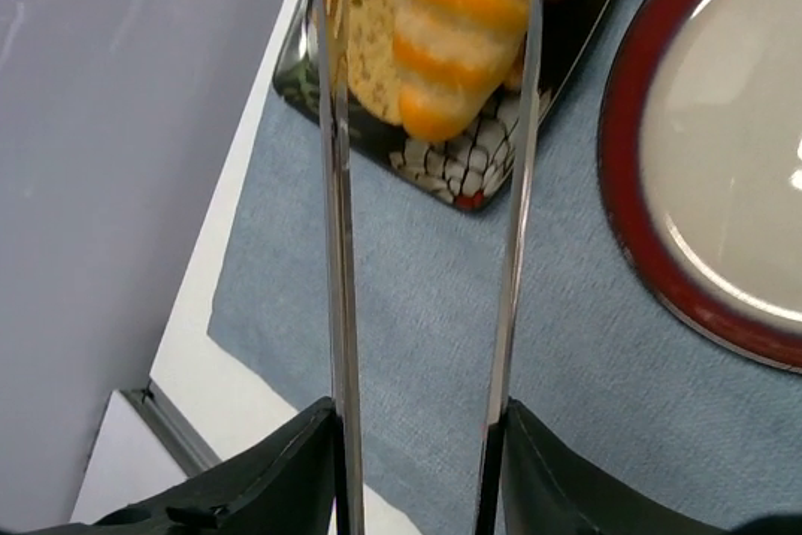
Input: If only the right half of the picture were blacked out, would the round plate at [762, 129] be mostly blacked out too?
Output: yes
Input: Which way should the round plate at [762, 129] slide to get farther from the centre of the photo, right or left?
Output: right
